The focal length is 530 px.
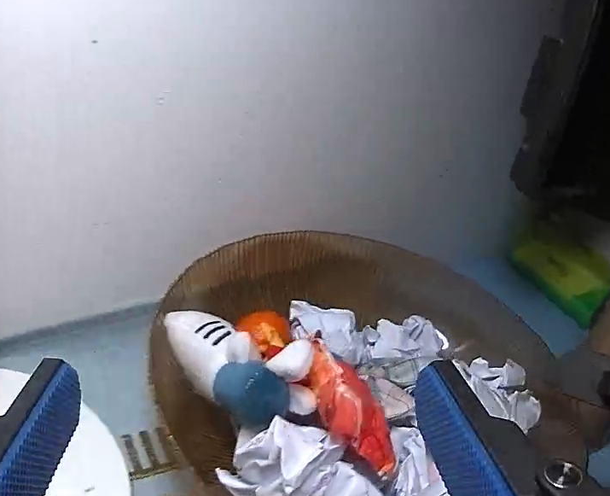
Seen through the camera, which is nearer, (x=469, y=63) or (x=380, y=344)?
(x=380, y=344)

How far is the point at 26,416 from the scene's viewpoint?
0.279 feet

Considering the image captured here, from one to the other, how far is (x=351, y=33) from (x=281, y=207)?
13.0 cm

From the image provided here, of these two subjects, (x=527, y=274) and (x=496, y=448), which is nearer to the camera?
(x=496, y=448)

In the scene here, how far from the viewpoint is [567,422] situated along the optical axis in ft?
0.975

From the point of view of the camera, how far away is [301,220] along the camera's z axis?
0.387 meters

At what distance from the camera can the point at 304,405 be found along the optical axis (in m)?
0.251

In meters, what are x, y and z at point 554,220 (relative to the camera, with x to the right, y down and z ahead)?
(0.317, -0.031, 0.613)

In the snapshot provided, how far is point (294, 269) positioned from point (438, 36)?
207 millimetres

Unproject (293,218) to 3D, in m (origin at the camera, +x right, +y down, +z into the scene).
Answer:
(-0.009, -0.022, 0.380)

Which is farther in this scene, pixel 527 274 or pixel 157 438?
pixel 527 274

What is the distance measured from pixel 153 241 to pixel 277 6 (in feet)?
0.534

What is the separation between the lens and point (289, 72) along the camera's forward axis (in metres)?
0.308

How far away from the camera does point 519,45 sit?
42.7 centimetres

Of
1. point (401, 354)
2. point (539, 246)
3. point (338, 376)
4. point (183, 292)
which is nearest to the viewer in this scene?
point (338, 376)

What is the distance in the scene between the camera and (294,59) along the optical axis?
1.000 feet

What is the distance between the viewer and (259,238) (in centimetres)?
36.6

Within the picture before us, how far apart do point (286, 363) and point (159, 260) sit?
13.3 centimetres

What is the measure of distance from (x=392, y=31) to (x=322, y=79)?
64mm

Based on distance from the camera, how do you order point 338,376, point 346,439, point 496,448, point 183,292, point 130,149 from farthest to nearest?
point 183,292 → point 130,149 → point 338,376 → point 346,439 → point 496,448

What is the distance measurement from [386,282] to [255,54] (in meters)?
0.207

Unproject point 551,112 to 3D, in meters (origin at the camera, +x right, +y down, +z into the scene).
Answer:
(0.170, -0.089, 0.321)

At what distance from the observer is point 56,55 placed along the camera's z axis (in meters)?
0.222
